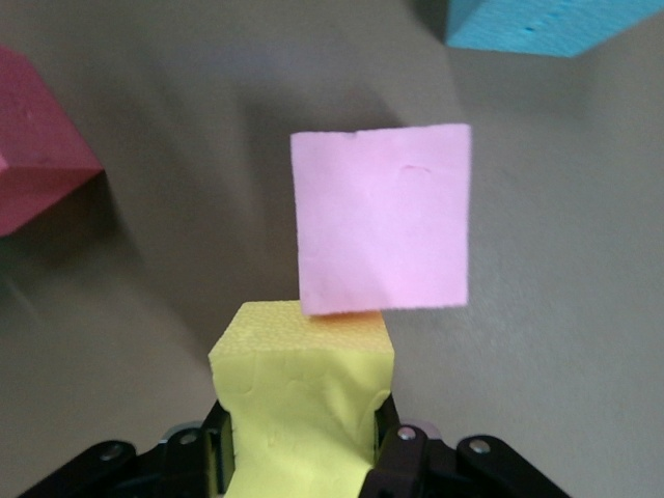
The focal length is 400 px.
Using top-left origin pixel coordinates, which of the pale pink block at pixel 381,194 or the yellow block at pixel 303,383 has the maximum vertical coordinate? the yellow block
Listing the cyan block at pixel 561,28 and the yellow block at pixel 303,383 by position from left to right, someone accidentally reversed the order. Which ended up last, the cyan block at pixel 561,28 or the yellow block at pixel 303,383? the yellow block
